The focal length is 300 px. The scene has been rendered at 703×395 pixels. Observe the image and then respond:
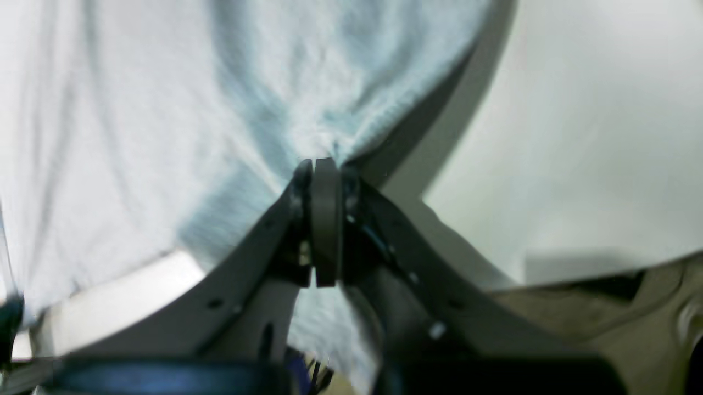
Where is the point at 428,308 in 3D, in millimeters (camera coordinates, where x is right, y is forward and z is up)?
(15, 57, -21)

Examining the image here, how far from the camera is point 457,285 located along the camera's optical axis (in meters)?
0.063

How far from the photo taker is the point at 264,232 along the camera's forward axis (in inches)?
3.19

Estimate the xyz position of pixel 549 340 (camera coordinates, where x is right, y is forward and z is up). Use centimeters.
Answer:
(3.3, 5.0, -2.4)

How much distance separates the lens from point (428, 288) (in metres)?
0.062

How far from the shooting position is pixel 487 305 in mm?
58

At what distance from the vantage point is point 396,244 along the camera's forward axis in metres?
0.075

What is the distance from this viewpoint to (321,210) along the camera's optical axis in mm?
92

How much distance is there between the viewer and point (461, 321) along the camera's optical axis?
54 mm

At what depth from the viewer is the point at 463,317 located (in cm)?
5.5

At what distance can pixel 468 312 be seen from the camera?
0.056 meters

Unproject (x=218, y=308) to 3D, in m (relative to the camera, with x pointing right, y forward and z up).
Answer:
(-0.025, 0.057, -0.021)
